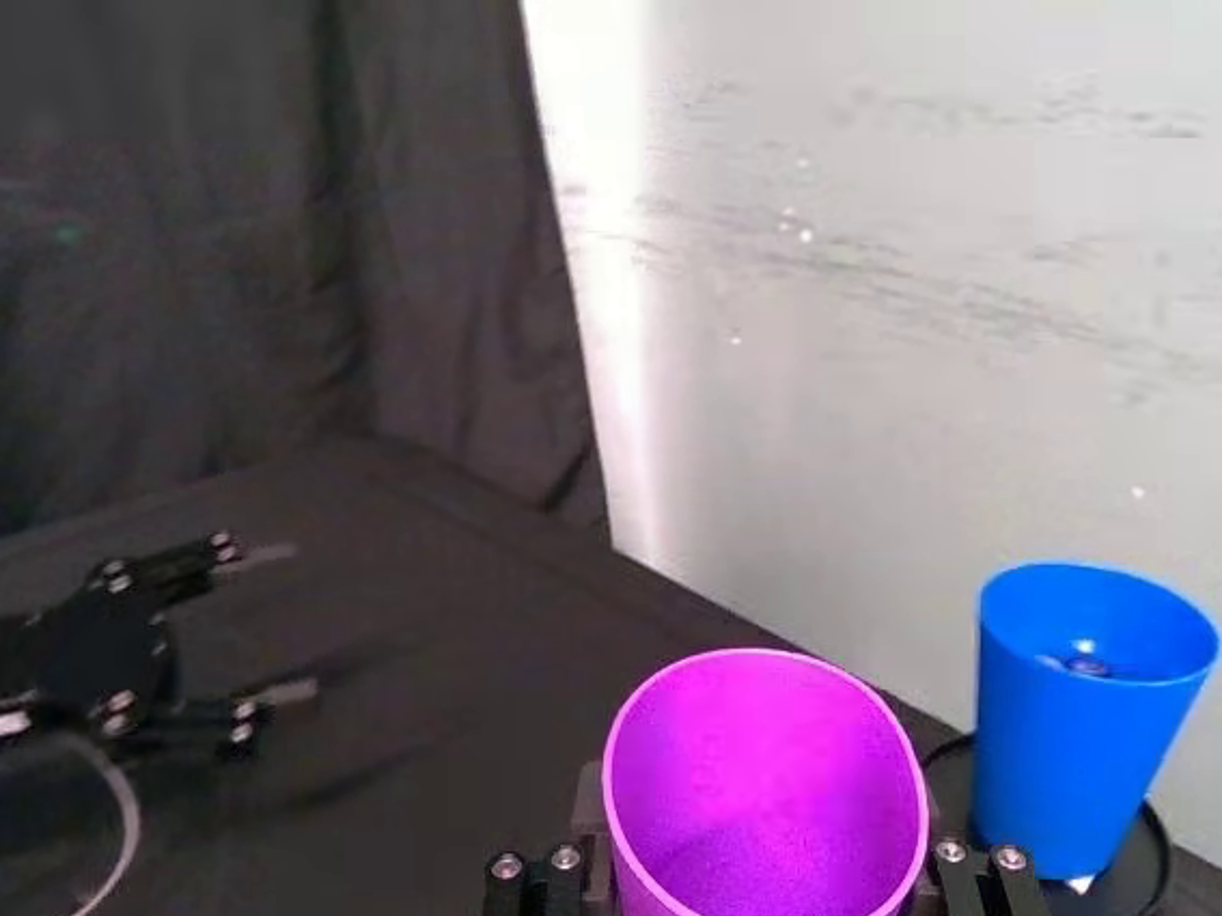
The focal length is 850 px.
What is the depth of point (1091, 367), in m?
0.601
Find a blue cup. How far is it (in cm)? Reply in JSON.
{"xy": [1074, 651], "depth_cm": 27.3}
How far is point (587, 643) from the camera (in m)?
0.528
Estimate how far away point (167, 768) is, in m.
0.433
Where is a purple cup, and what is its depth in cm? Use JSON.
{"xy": [764, 785], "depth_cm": 17.1}
